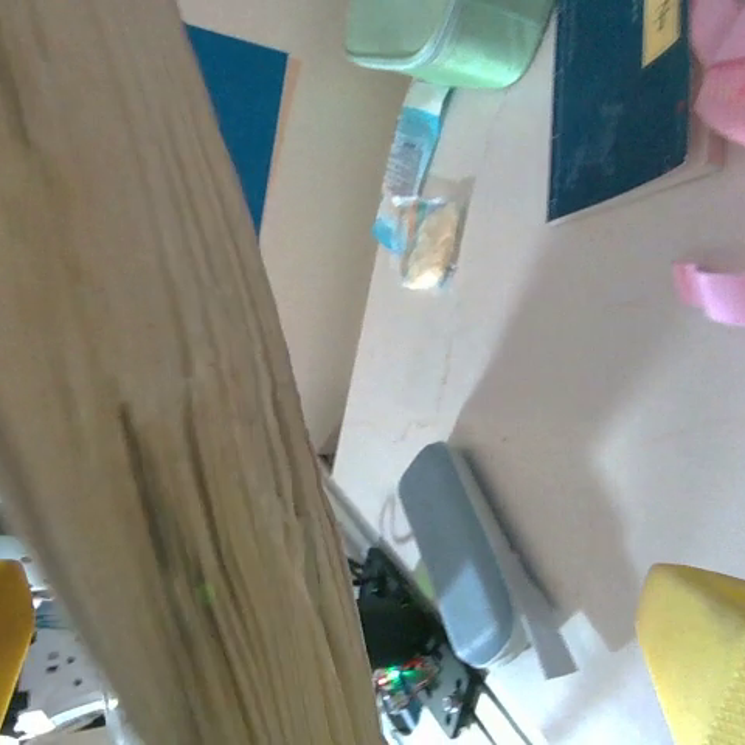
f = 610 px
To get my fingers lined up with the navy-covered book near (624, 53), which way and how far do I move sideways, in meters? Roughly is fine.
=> right: 0.19
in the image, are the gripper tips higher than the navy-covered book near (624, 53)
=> no
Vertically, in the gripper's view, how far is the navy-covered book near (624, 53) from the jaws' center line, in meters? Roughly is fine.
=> up: 0.08
